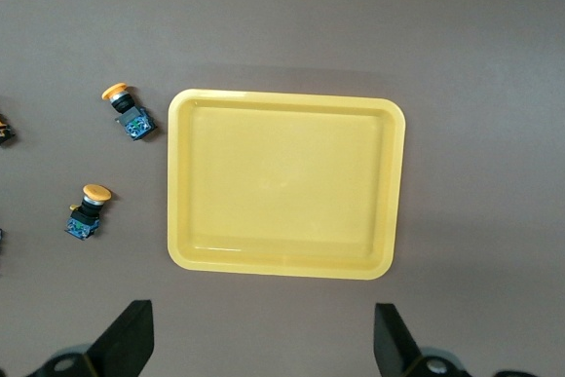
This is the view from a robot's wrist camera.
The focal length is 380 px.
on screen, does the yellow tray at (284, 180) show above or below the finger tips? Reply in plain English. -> In the image, the yellow tray at (284, 180) is above the finger tips.
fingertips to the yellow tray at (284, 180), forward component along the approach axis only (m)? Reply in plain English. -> The yellow tray at (284, 180) lies ahead of the gripper tips, along the gripper axis, by 0.407 m.
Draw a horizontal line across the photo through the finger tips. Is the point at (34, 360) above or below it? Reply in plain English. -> In the photo, the point at (34, 360) is below the finger tips.
